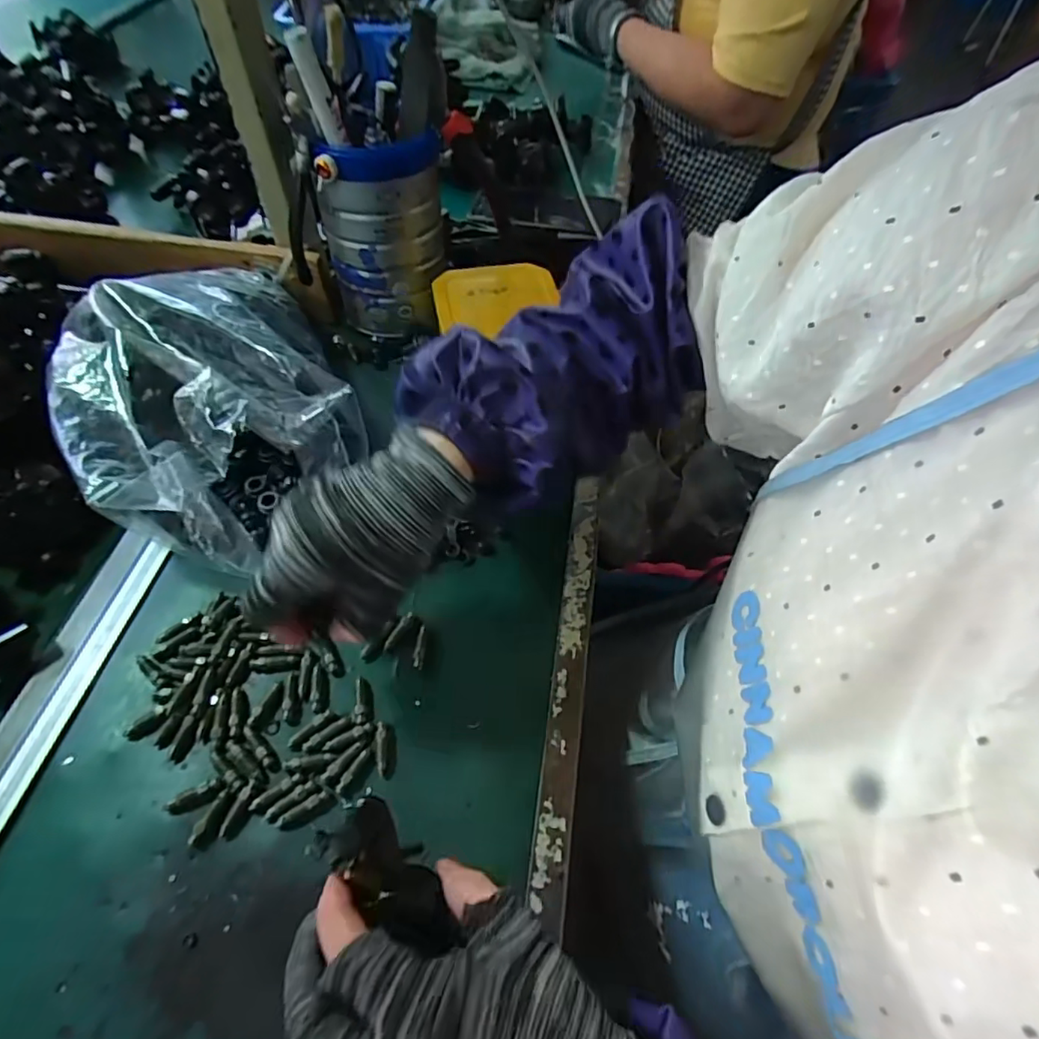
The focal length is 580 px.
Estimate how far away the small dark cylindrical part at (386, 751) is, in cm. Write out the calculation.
Opposite edges: (385, 723), (385, 779)
True size ≈ 3.2 cm
Apparent size = 779 - 723 = 56 px
Depth = focal length × true size / apparent size = 580 × 3.2 / 56 = 33.1 cm
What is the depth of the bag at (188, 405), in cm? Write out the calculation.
Opposite edges: (50, 423), (365, 423)
True size ≈ 22.5 cm
Apparent size = 365 - 50 = 315 px
Depth = focal length × true size / apparent size = 580 × 22.5 / 315 = 41.4 cm
